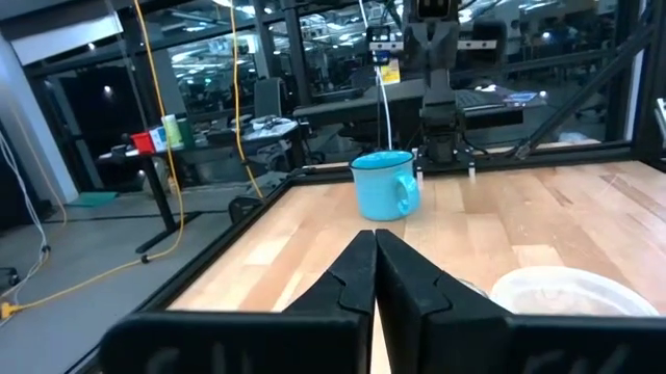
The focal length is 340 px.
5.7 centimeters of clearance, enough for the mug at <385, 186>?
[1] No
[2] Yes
[1]
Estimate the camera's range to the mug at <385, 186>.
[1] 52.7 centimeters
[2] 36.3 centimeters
[1]
